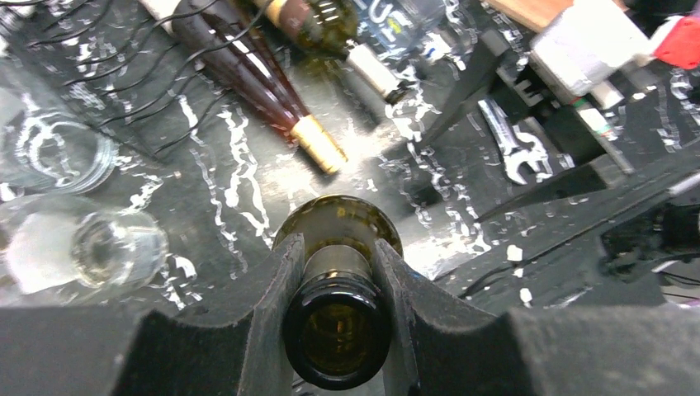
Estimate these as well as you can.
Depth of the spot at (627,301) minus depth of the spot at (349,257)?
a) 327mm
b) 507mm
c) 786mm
a)
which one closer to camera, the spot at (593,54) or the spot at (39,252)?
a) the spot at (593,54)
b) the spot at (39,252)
a)
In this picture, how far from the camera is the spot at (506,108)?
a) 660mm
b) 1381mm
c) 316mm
c)
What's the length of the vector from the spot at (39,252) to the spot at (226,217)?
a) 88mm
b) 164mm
b)
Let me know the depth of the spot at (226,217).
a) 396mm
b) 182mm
a)
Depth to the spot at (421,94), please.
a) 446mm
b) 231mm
a)
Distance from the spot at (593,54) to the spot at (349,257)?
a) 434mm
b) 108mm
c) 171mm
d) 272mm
c)
